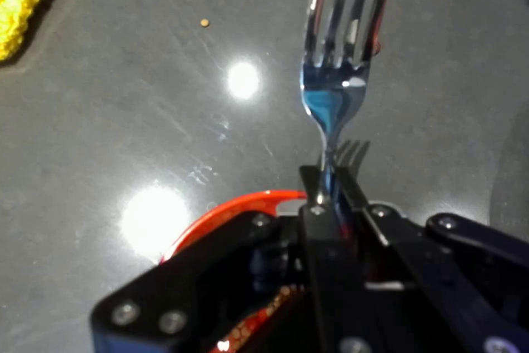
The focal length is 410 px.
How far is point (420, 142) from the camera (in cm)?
27.3
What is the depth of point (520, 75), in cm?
28.9
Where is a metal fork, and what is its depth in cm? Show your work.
Pixel: (334, 76)
Endpoints: (301, 67), (367, 79)
Span in the image = sqrt((367 - 301)^2 + (79 - 67)^2) = 67 px
Real span: about 2.5 cm
Depth = focal length * real span / span in the image = 410 * 2.5 / 67 = 15.3 cm
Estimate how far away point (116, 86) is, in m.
0.27
